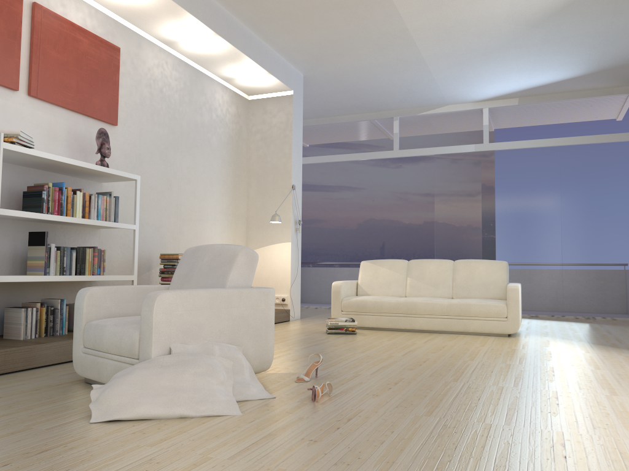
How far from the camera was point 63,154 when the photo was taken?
4.83 metres

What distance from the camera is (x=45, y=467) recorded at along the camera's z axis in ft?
6.15

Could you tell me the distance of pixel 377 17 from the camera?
6197 millimetres

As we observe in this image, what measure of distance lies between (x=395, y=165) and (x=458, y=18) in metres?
9.03

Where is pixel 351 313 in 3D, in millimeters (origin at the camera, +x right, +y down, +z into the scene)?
(440, 935, 6552)

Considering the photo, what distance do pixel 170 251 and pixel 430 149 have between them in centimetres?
519

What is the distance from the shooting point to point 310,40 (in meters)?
6.84

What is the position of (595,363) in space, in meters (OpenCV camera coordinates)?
(2.17, 0.99, 4.20)

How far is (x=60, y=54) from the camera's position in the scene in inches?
188

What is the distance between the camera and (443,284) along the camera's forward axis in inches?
264

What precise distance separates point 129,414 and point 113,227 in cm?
295

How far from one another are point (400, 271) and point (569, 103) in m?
4.53

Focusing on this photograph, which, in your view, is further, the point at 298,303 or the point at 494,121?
the point at 494,121

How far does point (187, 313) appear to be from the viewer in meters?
2.92

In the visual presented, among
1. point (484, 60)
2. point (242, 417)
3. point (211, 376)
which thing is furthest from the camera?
point (484, 60)

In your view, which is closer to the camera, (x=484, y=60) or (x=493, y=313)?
(x=493, y=313)

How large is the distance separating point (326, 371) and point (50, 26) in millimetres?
3715

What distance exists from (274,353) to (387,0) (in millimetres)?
3884

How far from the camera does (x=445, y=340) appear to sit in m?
5.51

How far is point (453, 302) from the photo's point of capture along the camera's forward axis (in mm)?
6122

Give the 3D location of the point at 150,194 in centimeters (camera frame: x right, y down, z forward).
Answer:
(-178, -45, 591)

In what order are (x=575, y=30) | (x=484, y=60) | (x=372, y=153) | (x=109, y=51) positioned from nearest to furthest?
(x=109, y=51), (x=575, y=30), (x=484, y=60), (x=372, y=153)
